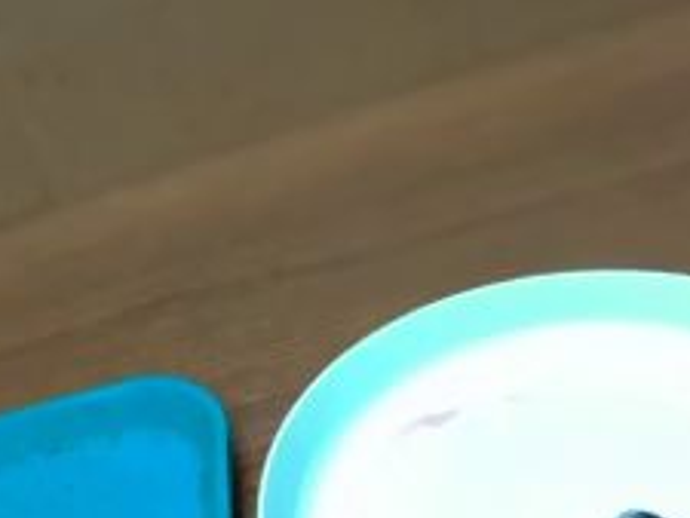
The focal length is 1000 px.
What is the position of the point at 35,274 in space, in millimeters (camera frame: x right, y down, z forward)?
(-181, 10, 565)

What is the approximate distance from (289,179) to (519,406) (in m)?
0.253

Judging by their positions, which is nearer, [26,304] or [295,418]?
[295,418]

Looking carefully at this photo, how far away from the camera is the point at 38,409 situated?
0.417m

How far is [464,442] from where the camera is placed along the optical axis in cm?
35.3

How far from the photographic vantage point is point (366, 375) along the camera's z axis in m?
0.365

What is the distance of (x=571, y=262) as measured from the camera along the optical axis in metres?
0.441

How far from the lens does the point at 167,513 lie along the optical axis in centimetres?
36.6

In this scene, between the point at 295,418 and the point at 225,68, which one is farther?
the point at 225,68

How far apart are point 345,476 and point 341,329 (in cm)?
10.5

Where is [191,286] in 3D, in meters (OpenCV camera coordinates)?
(-0.079, 0.014, 0.507)

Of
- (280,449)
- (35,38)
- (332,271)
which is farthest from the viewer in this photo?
(35,38)

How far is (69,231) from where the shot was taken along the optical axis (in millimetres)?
600

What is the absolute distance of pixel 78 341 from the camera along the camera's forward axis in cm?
48.8

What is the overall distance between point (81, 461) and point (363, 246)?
0.563 ft

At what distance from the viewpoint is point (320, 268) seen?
1.604ft

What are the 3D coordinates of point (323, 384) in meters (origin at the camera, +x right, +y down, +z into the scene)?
(-0.009, 0.043, 0.356)

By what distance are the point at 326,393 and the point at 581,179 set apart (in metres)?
0.197

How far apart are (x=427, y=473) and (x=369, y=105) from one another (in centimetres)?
33.0

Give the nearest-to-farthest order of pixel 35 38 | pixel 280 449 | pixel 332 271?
pixel 280 449
pixel 332 271
pixel 35 38

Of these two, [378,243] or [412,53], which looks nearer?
[378,243]

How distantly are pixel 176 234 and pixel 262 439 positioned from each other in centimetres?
19.4

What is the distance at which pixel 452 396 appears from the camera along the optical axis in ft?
1.206
